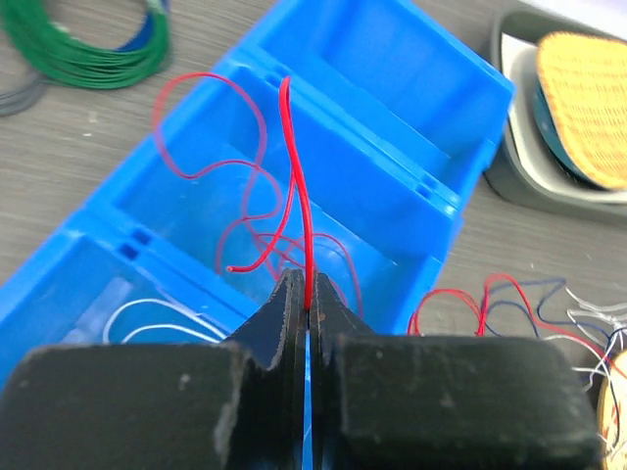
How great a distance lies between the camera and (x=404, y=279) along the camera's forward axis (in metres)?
0.349

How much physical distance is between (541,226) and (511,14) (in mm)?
256

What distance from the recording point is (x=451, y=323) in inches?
15.34

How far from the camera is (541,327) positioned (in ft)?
1.388

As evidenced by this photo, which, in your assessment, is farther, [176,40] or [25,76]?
[176,40]

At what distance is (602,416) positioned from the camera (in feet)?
1.288

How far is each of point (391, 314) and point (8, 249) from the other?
30.6 centimetres

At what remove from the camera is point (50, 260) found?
7.81 inches

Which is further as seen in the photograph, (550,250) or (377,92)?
(550,250)

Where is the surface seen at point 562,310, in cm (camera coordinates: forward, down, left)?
(43.9, 8.5, -28.6)

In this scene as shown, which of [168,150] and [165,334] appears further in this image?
[165,334]

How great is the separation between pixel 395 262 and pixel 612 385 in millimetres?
273

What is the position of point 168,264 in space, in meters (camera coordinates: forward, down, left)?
(0.216, 0.016, 0.082)

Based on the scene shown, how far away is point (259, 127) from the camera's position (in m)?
0.314

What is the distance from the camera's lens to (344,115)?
0.915ft

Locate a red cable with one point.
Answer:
[302,186]

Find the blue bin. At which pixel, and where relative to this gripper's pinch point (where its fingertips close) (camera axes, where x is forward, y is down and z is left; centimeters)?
[392, 127], offset (27.8, -14.0, -9.0)

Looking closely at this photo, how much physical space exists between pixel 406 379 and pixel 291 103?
0.860 feet

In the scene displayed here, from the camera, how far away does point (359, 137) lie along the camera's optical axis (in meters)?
0.279
